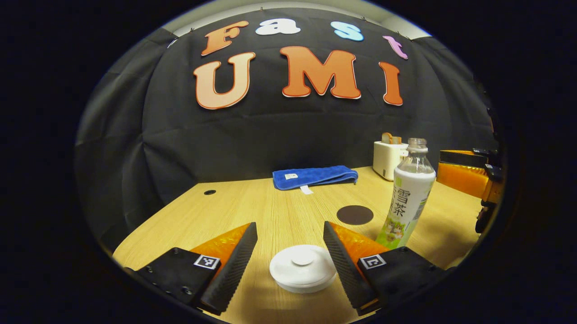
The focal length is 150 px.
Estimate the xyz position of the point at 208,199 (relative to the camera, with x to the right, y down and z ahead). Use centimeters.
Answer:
(-30.1, 15.0, 45.9)

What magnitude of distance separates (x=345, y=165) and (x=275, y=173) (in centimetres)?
33.1

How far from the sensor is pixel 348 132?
1.904 feet

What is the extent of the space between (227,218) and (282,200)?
7.37 inches

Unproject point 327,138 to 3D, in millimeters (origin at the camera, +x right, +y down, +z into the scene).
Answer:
(167, -124, 598)

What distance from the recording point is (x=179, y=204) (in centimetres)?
39.4

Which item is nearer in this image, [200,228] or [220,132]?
[200,228]

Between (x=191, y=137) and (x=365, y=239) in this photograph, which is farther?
(x=191, y=137)

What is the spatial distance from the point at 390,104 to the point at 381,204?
550 millimetres

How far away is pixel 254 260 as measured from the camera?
0.619ft

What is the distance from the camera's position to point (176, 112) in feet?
1.590

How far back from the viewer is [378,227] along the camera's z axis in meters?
0.225

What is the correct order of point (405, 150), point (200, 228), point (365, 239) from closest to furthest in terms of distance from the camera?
1. point (365, 239)
2. point (200, 228)
3. point (405, 150)

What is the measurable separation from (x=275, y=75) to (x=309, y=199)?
1.839 feet

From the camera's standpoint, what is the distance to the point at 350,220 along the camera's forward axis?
10.79 inches

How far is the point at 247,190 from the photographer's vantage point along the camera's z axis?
55.2 cm

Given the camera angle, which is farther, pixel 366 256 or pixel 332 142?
pixel 332 142

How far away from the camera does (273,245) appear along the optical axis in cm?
23.3

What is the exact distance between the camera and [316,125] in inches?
22.82

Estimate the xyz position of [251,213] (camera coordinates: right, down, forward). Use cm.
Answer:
(-10.3, 15.5, 36.6)

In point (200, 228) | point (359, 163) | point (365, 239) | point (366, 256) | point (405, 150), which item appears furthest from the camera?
point (359, 163)

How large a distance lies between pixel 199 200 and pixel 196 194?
8.5cm

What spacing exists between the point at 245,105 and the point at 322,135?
35.5 cm
